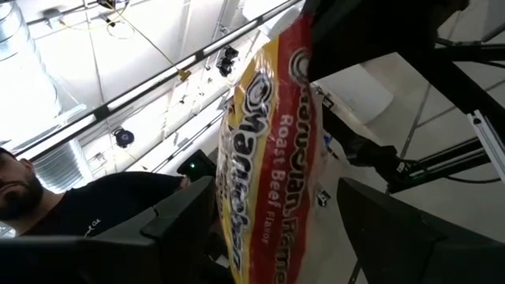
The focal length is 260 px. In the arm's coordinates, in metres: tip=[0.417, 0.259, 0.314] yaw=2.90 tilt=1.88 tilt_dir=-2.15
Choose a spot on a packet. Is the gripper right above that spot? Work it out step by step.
Packet: pixel (272, 142)
Going straight down, the gripper lands at: (276, 186)
Error right in the image: about 0.013 m
Error up in the image: about -0.003 m
Image right, in the arm's axes = (cos(yaw), sin(yaw)) = (cos(2.90), sin(2.90)) = (-0.971, 0.239)
Image up, in the arm's axes = (-sin(yaw), cos(yaw)) = (-0.239, -0.971)
Move = error right * image right + error up * image up = 0.013 * (-0.971, 0.239) + (-0.003) * (-0.239, -0.971) = (-0.012, 0.006) m
Target = tip + move = (0.417, 0.259) + (-0.012, 0.006) = (0.405, 0.265) m
Length of the move = sqrt((-0.012)^2 + 0.006^2) = 0.013 m
Lined up (within 0.02 m)? 0.013 < 0.02, so yes
